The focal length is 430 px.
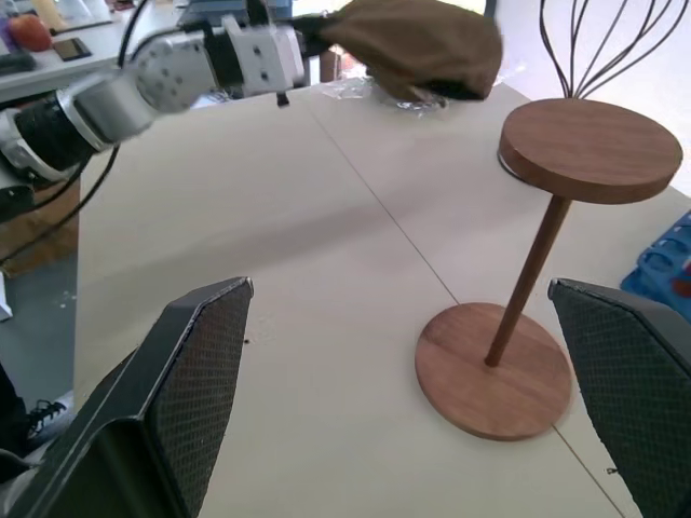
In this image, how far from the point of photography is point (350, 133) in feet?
2.300

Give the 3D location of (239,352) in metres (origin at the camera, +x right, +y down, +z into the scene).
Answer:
(-0.022, 0.020, 0.093)

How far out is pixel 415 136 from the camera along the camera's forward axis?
0.689 m

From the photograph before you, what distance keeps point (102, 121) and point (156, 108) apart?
0.144 feet

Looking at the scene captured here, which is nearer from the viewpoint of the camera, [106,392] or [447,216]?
[106,392]

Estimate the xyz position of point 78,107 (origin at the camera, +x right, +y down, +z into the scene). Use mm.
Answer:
(-211, -122, 339)

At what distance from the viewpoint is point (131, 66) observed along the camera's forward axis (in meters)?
0.343

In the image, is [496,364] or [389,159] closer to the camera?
[496,364]

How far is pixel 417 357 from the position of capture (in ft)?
1.307

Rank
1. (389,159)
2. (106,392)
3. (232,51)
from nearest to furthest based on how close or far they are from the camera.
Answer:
1. (106,392)
2. (232,51)
3. (389,159)

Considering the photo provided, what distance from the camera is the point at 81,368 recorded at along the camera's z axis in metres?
0.405

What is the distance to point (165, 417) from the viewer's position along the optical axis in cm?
6.1

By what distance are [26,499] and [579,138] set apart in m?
0.259

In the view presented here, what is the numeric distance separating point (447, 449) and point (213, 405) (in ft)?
1.050

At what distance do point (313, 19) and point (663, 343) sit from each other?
1.323ft

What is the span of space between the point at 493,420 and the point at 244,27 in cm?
37.6

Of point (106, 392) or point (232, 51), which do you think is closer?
point (106, 392)

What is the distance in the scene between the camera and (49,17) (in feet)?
3.752

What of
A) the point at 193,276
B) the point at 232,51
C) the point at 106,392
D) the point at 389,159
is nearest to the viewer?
the point at 106,392

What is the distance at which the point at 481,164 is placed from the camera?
630 mm

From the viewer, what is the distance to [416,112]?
2.429 ft

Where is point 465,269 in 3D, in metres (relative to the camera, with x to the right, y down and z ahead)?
(0.143, 0.012, 0.486)

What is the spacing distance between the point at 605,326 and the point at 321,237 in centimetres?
44.9
